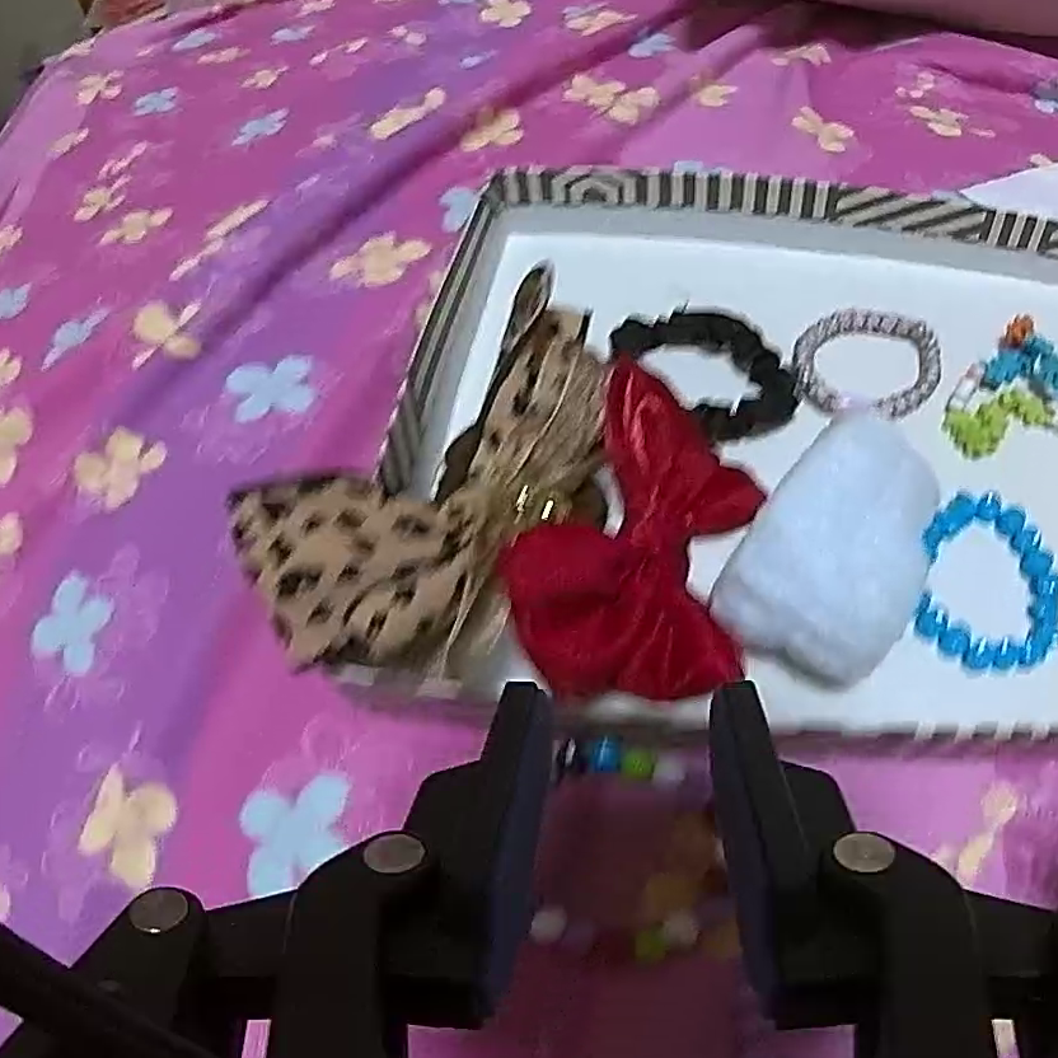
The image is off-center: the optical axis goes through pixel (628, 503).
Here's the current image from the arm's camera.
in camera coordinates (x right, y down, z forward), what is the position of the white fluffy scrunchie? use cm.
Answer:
4.8, 2.0, 19.6
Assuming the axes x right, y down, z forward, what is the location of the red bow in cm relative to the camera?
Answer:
-0.7, 3.0, 21.5
